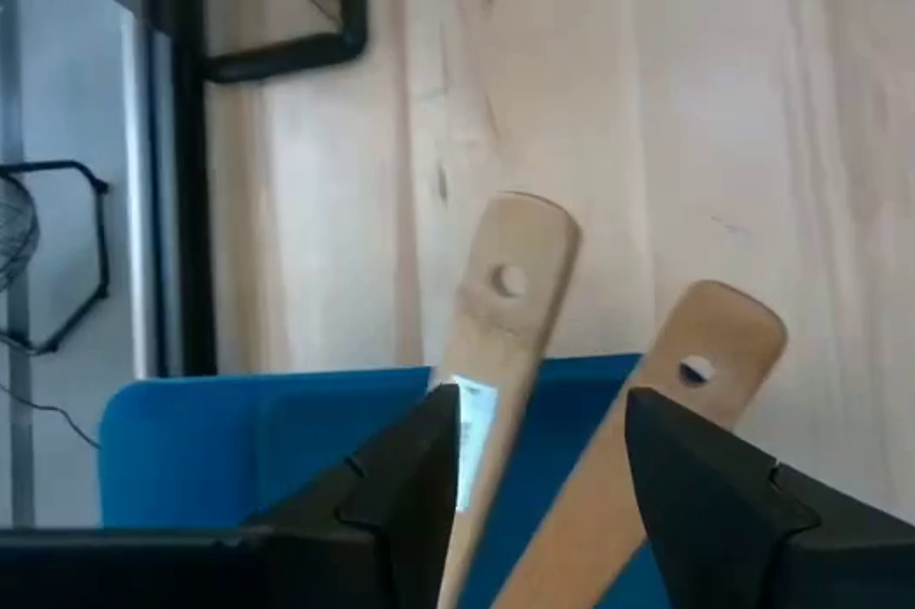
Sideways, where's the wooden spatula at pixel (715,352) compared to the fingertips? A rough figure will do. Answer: Just about 0.03m to the right.
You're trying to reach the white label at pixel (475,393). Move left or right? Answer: Looks like left.
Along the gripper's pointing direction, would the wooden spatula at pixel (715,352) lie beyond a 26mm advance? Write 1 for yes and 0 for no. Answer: 0
